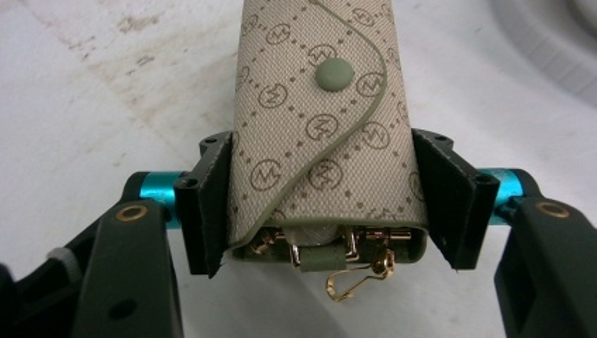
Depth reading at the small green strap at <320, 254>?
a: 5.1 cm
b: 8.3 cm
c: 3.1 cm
b

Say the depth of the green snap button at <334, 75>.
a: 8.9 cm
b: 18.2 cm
a

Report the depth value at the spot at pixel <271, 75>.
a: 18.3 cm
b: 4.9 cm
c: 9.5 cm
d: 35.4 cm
c

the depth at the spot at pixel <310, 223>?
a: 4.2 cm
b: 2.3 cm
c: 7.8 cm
c

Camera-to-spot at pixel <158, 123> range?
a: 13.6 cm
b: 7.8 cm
a

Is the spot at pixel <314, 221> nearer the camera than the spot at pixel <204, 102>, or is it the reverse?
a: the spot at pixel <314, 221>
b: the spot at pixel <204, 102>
a

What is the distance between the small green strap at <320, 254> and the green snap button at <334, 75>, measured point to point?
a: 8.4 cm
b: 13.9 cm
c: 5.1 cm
c

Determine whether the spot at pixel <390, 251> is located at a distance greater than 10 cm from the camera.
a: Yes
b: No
b

